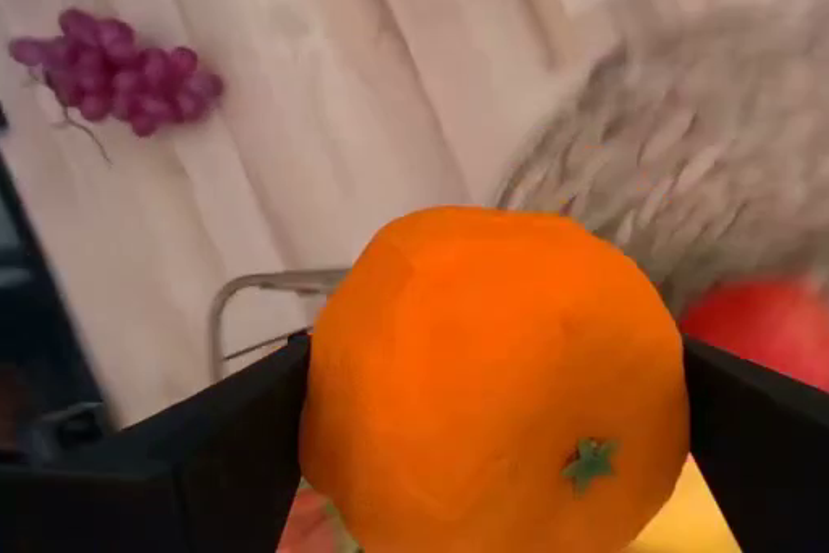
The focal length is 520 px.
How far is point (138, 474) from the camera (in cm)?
5.3
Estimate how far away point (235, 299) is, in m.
0.371
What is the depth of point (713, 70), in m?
0.275
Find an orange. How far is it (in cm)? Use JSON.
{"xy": [495, 382], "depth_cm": 7.4}
